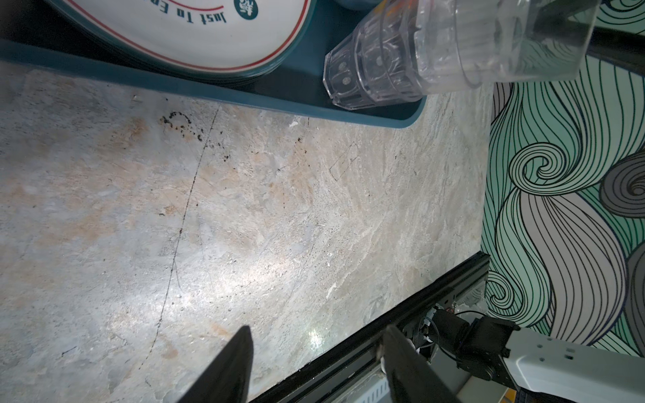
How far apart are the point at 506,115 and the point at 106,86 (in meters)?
0.755

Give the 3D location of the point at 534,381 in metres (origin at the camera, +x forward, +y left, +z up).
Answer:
(0.291, -0.281, -0.209)

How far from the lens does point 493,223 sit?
0.618 metres

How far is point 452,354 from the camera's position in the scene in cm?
38.9

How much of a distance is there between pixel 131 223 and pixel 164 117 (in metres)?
0.083

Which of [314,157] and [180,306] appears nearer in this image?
[180,306]

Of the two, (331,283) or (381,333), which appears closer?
(331,283)

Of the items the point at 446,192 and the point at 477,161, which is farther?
the point at 477,161

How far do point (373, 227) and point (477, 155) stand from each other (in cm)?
35.9

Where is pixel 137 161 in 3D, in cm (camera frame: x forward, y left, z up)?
(17.5, 13.9, 3.4)

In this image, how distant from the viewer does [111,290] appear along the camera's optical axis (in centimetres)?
17.5

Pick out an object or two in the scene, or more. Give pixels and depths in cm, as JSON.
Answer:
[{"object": "table", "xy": [279, 272], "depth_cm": 25.9}]

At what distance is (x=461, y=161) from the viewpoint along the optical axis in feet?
1.556

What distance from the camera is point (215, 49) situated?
0.535 feet

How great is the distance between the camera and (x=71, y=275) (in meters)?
0.162

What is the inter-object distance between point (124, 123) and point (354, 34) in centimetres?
20.3

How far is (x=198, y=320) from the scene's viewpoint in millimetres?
215

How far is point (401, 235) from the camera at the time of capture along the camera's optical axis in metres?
0.387
